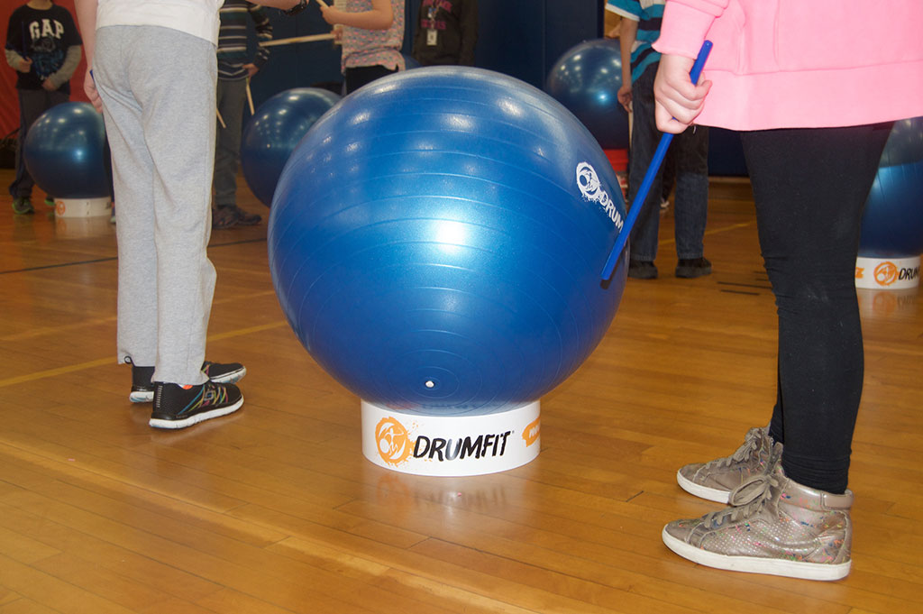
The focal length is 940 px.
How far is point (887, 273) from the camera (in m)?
4.043
